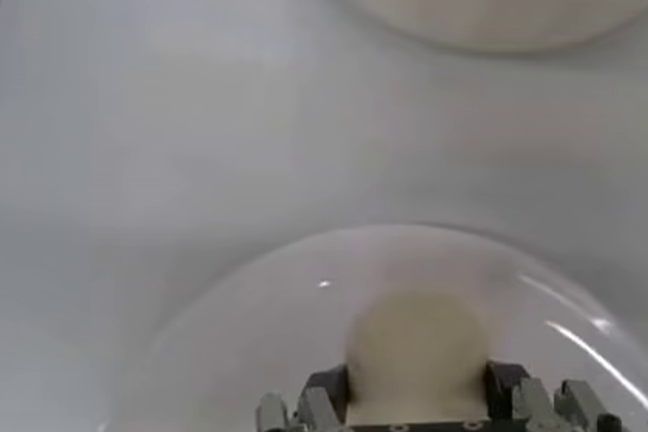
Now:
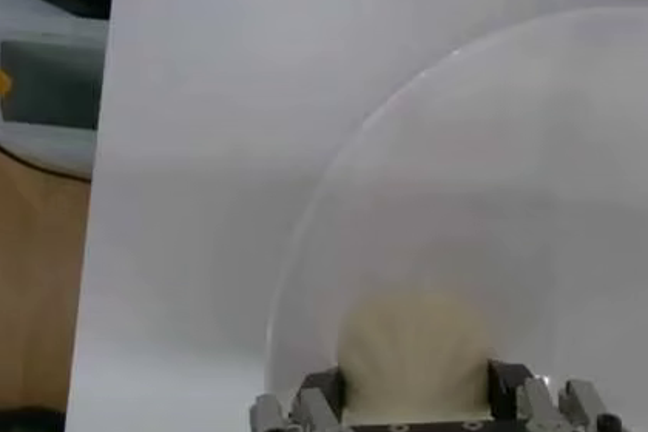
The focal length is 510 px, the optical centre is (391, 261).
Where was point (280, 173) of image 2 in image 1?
[107, 350]
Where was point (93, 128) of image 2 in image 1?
hidden
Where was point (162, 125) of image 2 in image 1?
[4, 309]
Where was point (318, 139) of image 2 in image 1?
[142, 320]
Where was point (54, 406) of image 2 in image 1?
out of view
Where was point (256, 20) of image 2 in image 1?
[91, 218]
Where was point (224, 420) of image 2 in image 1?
out of view
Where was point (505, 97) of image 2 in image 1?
[296, 289]
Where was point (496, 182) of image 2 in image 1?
[291, 359]
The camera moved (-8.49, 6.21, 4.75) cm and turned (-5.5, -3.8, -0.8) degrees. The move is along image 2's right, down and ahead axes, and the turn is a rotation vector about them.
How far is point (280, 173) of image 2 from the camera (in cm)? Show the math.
Same point in image 1: (107, 350)
Lens distortion: small
Without the rotation = (107, 350) rotated by (5.5, 3.8, 0.8) degrees = (152, 295)
Disparity in x = 152 - 280 = -128 px
Pixels from centre = 152 - 391 = -239 px
Depth = (focal length · move right - pixels from centre · move ahead) / disparity = (510 · (-8.49) - (-239) · 4.75) / (-128) = (-4329.9 - (-1135.25)) / (-128) = -3194.65 / (-128) = 25.0 cm
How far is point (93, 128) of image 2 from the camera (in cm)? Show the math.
Same point in image 1: hidden, so can't triangulate
Depth ≈ 74.3 cm
